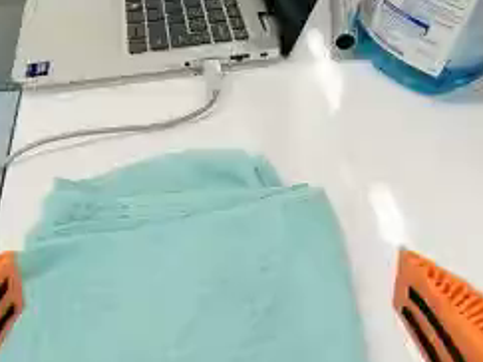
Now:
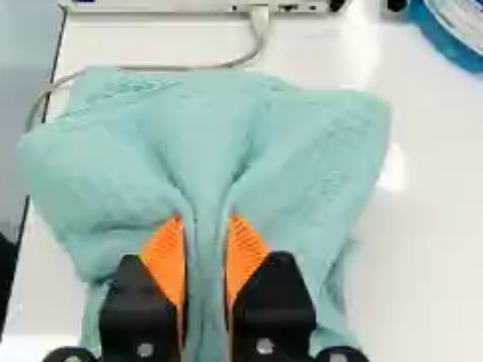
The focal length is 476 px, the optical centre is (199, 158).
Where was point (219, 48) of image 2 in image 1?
[176, 103]
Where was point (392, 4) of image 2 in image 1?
[341, 43]
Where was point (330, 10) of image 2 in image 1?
[282, 56]
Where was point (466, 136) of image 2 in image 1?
[435, 157]
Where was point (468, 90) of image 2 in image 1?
[431, 113]
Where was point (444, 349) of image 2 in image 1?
out of view
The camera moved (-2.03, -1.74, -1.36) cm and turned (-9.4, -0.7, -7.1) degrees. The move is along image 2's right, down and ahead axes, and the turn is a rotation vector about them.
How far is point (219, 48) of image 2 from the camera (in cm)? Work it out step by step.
Match in image 1: (176, 103)
Lens distortion: small
Without the rotation = (176, 103) rotated by (9.4, 0.7, 7.1) degrees = (193, 20)
Shift in y = 20 - 48 = -28 px
Pixels from centre = 20 - 158 = -138 px
Depth = (focal length * move down - pixels from centre * move ahead) / shift = (476 * (-1.74) - (-138) * (-1.36)) / (-28) = (-828.24 - 187.68) / (-28) = -1015.92 / (-28) = 36.3 cm
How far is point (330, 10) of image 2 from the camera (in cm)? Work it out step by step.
Match in image 1: (282, 56)
Lens distortion: small
Without the rotation = (282, 56) rotated by (9.4, 0.7, 7.1) degrees = (310, -17)
Shift in y = -17 - 10 = -27 px
Pixels from centre = -17 - 158 = -175 px
Depth = (focal length * move down - pixels from centre * move ahead) / shift = (476 * (-1.74) - (-175) * (-1.36)) / (-27) = (-828.24 - 238) / (-27) = -1066.24 / (-27) = 39.5 cm
